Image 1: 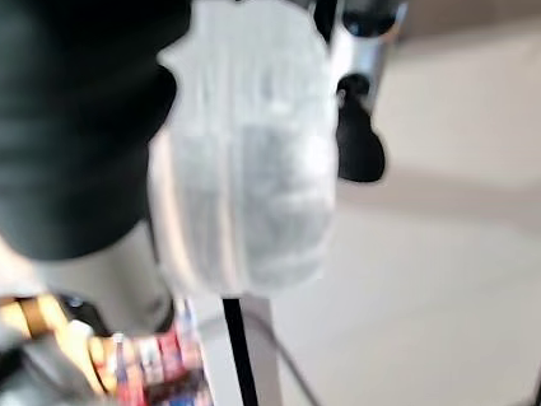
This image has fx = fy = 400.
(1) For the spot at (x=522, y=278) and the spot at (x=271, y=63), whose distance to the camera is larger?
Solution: Measured from the camera, the farther of the spot at (x=522, y=278) and the spot at (x=271, y=63) is the spot at (x=522, y=278).
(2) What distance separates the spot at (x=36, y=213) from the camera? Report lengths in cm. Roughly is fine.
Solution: The camera's distance to the spot at (x=36, y=213) comes out to 6 cm.
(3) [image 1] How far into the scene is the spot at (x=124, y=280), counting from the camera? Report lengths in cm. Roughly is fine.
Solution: The spot at (x=124, y=280) is at a depth of 9 cm.
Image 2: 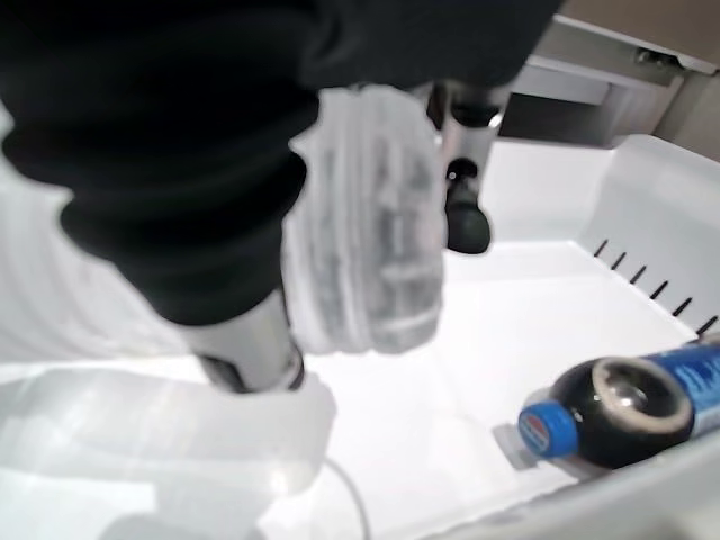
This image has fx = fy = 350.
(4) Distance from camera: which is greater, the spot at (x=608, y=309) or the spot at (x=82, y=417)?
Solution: Of the spot at (x=608, y=309) and the spot at (x=82, y=417), the one sitting further away is the spot at (x=608, y=309).
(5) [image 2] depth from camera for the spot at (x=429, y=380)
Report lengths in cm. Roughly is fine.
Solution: As far as I can tell, the spot at (x=429, y=380) is 25 cm from the camera.
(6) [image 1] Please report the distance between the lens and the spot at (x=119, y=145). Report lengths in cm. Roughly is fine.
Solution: The spot at (x=119, y=145) lies at roughly 6 cm from the camera.
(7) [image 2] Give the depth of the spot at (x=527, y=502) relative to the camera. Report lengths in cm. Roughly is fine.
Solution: The spot at (x=527, y=502) has a depth from the camera of 20 cm.
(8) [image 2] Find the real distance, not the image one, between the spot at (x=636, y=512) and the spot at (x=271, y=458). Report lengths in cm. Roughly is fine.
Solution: The direct distance between the spot at (x=636, y=512) and the spot at (x=271, y=458) works out to 16 cm.
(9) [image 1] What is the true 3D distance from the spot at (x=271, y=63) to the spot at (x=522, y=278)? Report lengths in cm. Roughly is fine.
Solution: The spot at (x=271, y=63) and the spot at (x=522, y=278) sit about 81 cm from each other.
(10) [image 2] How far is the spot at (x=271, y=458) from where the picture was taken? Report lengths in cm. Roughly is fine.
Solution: The range from the camera to the spot at (x=271, y=458) is 19 cm.
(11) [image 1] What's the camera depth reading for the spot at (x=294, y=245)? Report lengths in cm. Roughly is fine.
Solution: Seen from the camera, the spot at (x=294, y=245) lies at a depth of 11 cm.
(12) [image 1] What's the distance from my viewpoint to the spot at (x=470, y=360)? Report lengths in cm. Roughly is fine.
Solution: The camera depth at the spot at (x=470, y=360) is 81 cm.
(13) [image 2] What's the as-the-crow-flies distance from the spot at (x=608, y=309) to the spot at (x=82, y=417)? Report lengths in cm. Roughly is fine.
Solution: The straight-line distance between the spot at (x=608, y=309) and the spot at (x=82, y=417) is 43 cm.
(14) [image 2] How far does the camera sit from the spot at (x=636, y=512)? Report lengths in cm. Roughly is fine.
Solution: The estimated depth of the spot at (x=636, y=512) from the camera is 14 cm.
